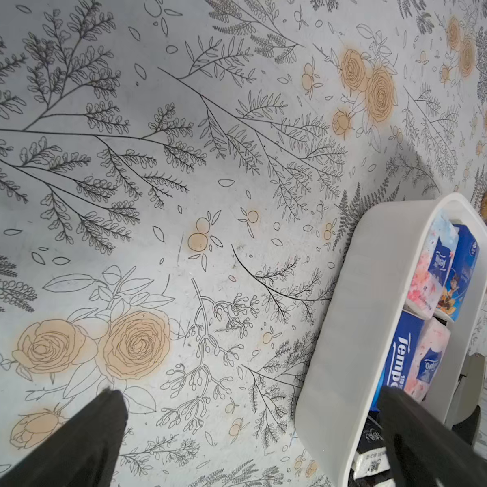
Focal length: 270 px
How much reach is still needed along the approach axis to get level with the box @ [466, 252]? Answer in inches. Answer: approx. 6.1 in
Looking at this frame, should the TCP go left to align with the box @ [466, 252]? True or false? Answer: false
